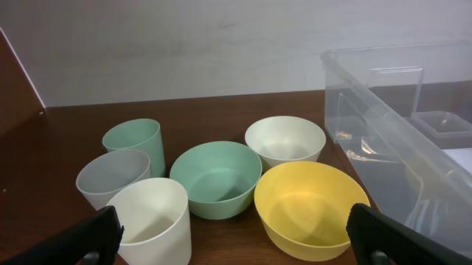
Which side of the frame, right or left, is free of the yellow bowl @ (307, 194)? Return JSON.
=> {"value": "left"}
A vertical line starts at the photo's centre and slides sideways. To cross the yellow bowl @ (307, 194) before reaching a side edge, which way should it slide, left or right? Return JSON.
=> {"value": "right"}
